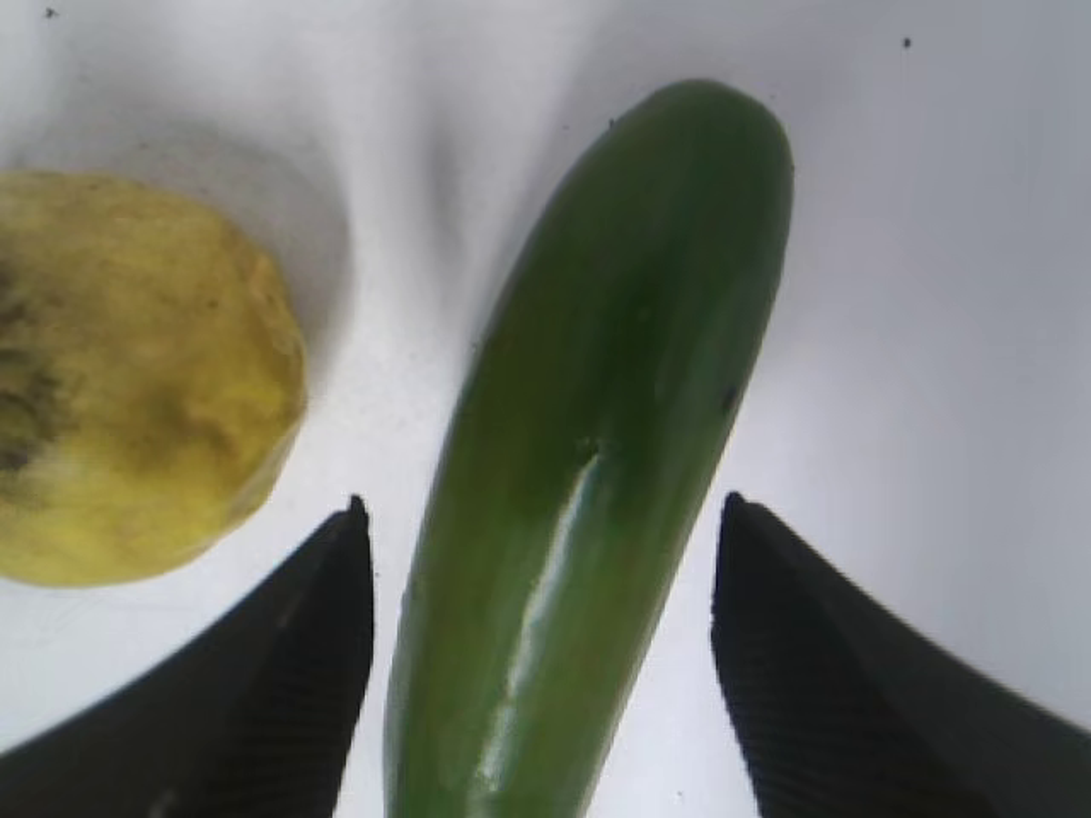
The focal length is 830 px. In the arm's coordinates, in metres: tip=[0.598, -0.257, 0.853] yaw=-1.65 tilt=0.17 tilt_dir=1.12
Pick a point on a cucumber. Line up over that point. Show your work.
Cucumber: at (604, 387)
Spot straight below the gripper: (554, 500)
Error right in the image ≈ 0.008 m
Error up in the image ≈ 0.018 m
Image right, in the arm's axes = (cos(yaw), sin(yaw)) = (cos(-1.65), sin(-1.65)) = (-0.079, -0.997)
Image up, in the arm's axes = (-sin(yaw), cos(yaw)) = (0.997, -0.079)
Move = error right × image right + error up × image up = 0.008 × (-0.079, -0.997) + 0.018 × (0.997, -0.079) = (0.017, -0.009) m
New position = tip + move = (0.598, -0.257) + (0.017, -0.009) = (0.615, -0.266) m
Length of the move = √(0.017² + (-0.009)²) = 0.019 m
Lined up to begin with (within 0.02 m)? 0.019 < 0.02, so yes
